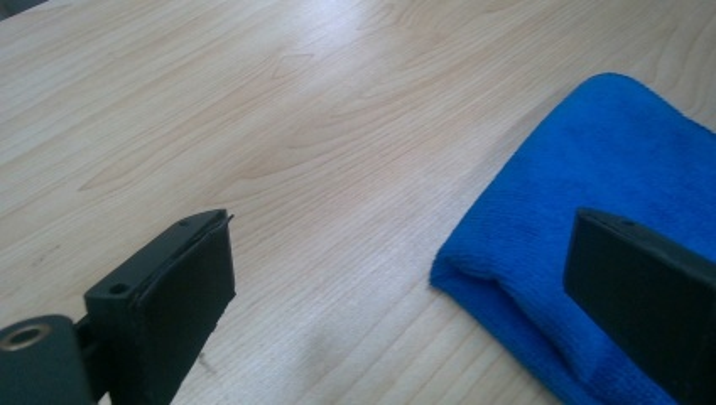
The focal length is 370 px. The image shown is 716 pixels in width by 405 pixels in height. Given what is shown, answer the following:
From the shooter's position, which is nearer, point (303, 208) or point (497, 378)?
point (497, 378)

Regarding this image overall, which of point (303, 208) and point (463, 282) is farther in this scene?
point (303, 208)

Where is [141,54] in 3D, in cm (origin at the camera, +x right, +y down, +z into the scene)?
(-14.8, -10.0, 24.6)

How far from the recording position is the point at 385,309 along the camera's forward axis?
163mm

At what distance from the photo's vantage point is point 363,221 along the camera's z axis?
183mm

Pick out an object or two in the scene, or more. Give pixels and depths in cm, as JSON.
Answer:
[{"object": "cloth", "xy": [590, 169], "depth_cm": 16.1}]

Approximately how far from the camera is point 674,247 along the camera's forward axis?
0.07 metres

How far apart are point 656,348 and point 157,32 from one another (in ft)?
1.02

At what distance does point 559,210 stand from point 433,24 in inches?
6.51

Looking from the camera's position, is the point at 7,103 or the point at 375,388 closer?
the point at 375,388

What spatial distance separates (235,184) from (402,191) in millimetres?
89

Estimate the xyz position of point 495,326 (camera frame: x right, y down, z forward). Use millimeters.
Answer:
(56, 51, 149)

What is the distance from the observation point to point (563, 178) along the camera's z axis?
0.15 meters

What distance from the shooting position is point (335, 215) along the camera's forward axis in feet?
0.61

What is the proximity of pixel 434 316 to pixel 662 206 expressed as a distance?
0.11 meters

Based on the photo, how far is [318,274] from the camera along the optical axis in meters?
0.17

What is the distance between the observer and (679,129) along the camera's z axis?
180mm

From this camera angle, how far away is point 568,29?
9.56 inches
